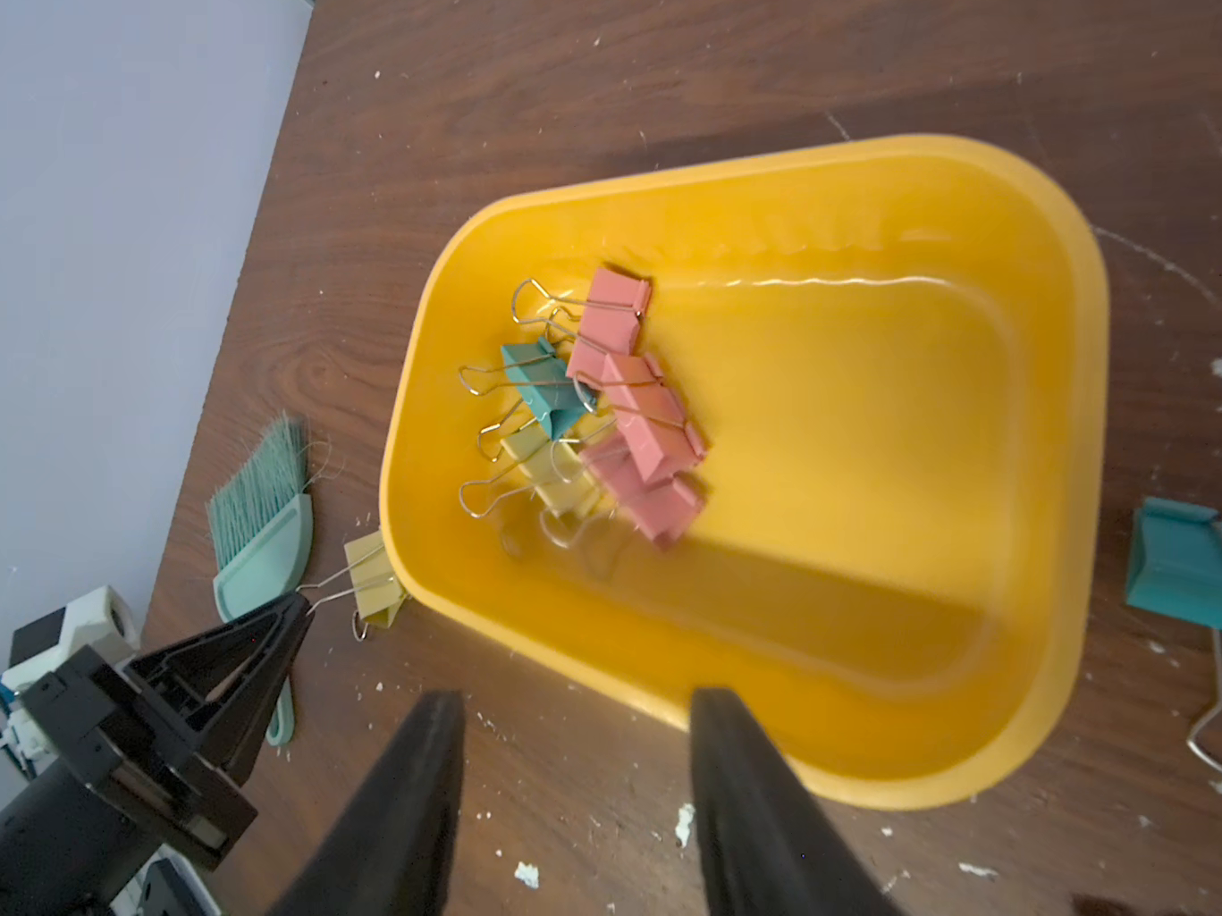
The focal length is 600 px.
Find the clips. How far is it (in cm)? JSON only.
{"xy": [543, 388], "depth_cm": 29.6}
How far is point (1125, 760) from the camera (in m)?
0.164
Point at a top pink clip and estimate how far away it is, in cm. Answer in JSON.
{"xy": [652, 410], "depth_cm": 25.8}
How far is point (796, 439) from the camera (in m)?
0.234
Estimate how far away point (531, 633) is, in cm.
21.9
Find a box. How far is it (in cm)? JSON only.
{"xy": [1095, 365], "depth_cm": 13.7}
